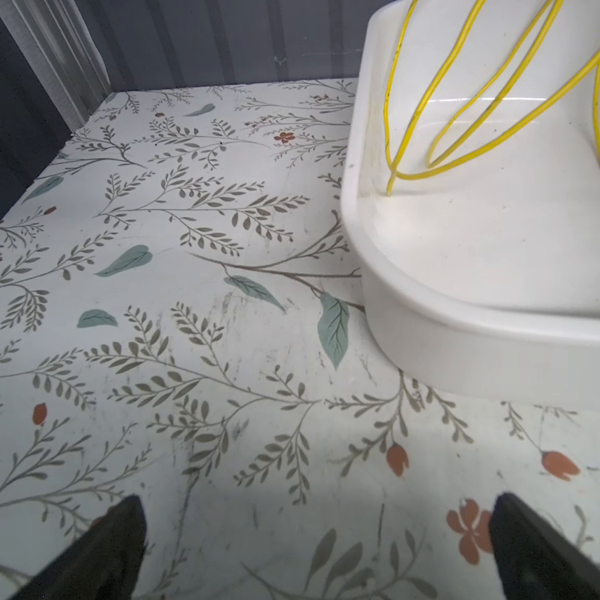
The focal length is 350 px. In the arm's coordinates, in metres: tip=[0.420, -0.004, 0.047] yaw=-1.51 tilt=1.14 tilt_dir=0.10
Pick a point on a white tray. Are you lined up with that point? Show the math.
White tray: at (549, 288)
Going straight down, the gripper lands at: (324, 538)
Gap right in the image ≈ 0.109 m
Gap up in the image ≈ 0.091 m
Image right, in the arm's axes = (cos(yaw), sin(yaw)) = (cos(-1.51), sin(-1.51)) = (0.061, -0.998)
Image up, in the arm's axes = (-sin(yaw), cos(yaw)) = (0.998, 0.061)
Move = gap right · image right + gap up · image up = 0.109 · (0.061, -0.998) + 0.091 · (0.998, 0.061) = (0.097, -0.103) m
Target = tip + move = (0.420, -0.004) + (0.097, -0.103) = (0.517, -0.107) m
Distance to move = √(0.097² + (-0.103)²) = 0.141 m
Lined up (within 0.02 m)? 0.141 ≥ 0.02, so no
